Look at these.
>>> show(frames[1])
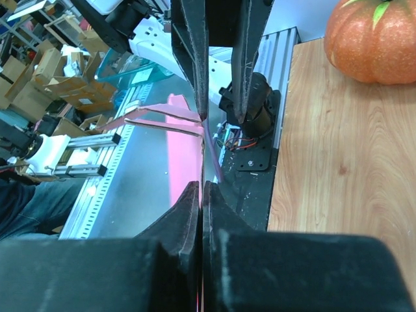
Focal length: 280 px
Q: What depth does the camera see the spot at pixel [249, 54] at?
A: 184 millimetres
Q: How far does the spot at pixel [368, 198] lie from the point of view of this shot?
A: 426 millimetres
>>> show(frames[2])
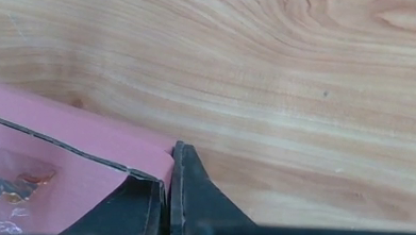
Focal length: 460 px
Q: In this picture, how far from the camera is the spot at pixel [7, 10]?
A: 236 millimetres
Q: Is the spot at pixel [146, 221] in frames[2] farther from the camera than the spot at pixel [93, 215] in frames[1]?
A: no
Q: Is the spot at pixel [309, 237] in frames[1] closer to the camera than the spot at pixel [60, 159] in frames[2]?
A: yes
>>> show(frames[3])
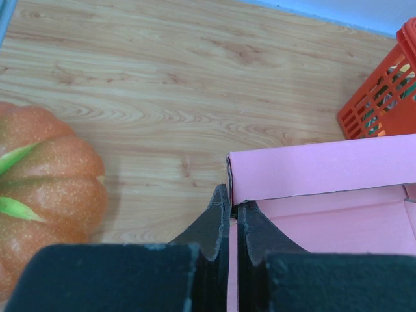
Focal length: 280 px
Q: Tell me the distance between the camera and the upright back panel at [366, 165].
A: 110 millimetres
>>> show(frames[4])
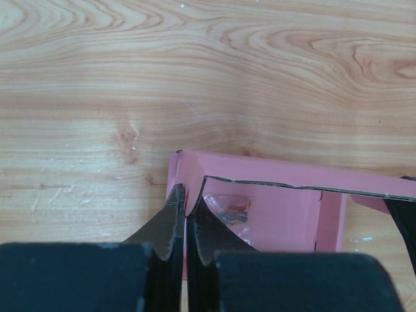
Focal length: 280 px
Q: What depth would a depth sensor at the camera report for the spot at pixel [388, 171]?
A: 249 millimetres
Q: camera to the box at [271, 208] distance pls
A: 221 millimetres
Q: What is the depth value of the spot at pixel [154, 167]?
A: 209 millimetres
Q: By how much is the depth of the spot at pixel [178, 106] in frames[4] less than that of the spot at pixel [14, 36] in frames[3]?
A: 306 millimetres
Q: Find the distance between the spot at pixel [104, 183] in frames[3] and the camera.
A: 460 millimetres
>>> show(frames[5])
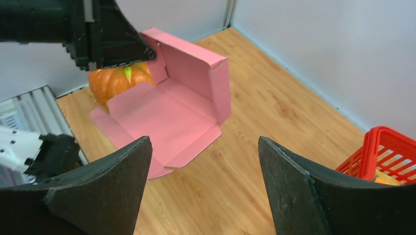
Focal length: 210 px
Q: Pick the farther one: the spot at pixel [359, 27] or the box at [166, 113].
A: the spot at pixel [359, 27]
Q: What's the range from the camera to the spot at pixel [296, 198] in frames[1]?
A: 484 millimetres
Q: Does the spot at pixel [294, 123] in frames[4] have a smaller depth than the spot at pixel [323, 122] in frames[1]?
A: yes
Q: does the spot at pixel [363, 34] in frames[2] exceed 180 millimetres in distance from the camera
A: yes
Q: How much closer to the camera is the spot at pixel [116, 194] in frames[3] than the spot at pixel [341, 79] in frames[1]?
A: 103 millimetres
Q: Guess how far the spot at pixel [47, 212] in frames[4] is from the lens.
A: 191 millimetres
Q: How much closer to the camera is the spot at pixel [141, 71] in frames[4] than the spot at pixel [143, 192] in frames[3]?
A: 253 millimetres
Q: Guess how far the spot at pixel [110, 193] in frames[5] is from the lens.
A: 85 millimetres
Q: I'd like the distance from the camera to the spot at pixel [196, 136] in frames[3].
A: 514 millimetres
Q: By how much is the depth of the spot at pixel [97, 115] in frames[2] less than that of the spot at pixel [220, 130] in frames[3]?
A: 301 millimetres
